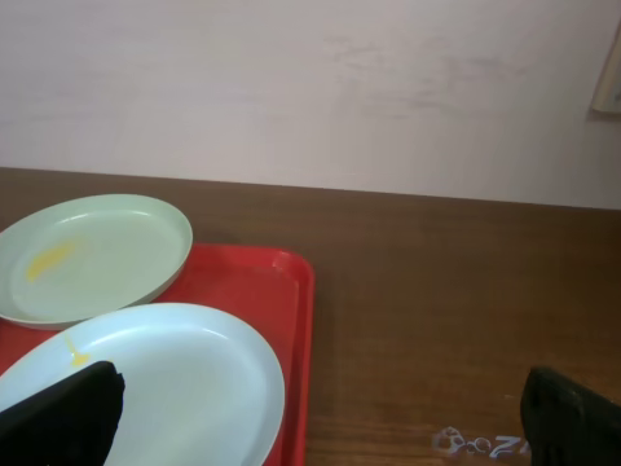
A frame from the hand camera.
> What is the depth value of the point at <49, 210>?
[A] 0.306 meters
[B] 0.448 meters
B
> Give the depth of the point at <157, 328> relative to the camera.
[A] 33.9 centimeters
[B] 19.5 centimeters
A
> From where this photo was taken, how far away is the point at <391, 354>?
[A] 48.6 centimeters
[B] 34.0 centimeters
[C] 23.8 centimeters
B
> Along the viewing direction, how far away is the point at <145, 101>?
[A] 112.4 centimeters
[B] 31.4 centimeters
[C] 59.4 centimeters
C
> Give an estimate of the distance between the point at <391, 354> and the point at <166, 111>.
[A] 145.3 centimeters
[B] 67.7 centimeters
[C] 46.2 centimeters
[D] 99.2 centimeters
C
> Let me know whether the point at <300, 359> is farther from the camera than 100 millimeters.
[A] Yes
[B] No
A
